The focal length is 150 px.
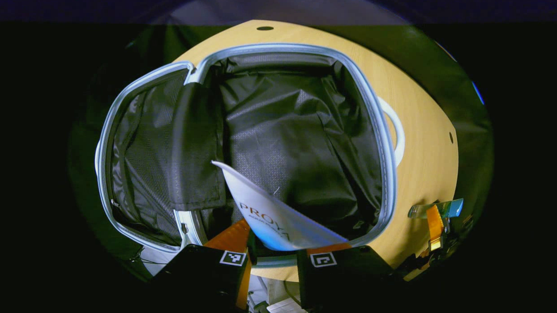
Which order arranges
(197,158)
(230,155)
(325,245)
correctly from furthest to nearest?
(230,155) > (197,158) > (325,245)

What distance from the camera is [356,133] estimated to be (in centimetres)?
16.9

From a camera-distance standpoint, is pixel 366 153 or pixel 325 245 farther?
pixel 366 153

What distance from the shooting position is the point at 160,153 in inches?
5.21

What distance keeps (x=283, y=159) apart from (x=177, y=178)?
12.7 cm

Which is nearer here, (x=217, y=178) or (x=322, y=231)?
(x=322, y=231)

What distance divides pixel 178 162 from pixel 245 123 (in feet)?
0.35

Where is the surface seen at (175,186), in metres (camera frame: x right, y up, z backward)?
(-0.091, -0.030, -0.100)

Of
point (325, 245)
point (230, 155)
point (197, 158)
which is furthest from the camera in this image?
point (230, 155)

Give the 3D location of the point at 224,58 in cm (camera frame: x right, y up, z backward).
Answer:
(-7.8, 16.2, -15.0)

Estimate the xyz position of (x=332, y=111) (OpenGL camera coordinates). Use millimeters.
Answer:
(80, 78, -195)

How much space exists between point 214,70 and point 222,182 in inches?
6.85

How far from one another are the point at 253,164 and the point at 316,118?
0.11 metres

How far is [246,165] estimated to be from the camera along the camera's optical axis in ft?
0.58

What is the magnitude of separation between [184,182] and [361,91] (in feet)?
0.78

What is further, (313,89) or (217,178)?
(313,89)

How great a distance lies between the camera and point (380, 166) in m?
0.14

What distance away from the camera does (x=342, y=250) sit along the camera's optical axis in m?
0.07

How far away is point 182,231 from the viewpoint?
9.5 centimetres

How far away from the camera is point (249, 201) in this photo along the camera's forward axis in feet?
0.28

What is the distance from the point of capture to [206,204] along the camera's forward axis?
0.12m

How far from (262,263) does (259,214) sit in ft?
0.26

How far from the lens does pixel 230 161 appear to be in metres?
0.17
